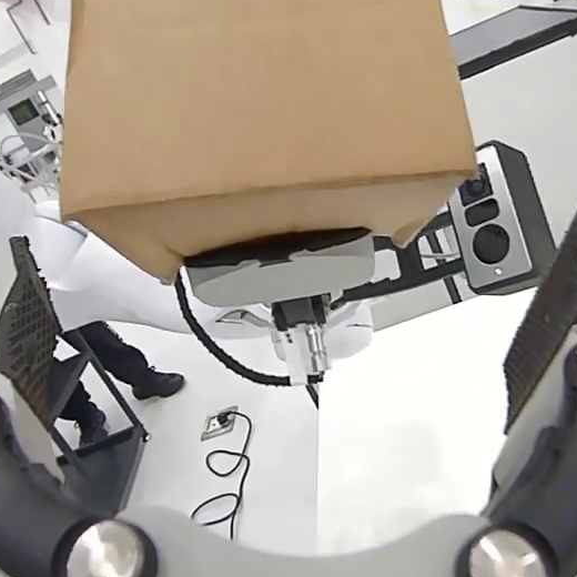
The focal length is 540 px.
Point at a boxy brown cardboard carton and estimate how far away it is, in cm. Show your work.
Pixel: (263, 76)
Endpoints: (68, 100), (451, 49)
Apparent size = √((451 - 68)² + (100 - 49)²) = 386 px
Actual size ≈ 7.5 cm
Depth = focal length × actual size / apparent size = 540 × 7.5 / 386 = 10.5 cm
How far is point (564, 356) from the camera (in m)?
0.08
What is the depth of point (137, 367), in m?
2.06
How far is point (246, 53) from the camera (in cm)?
10.4
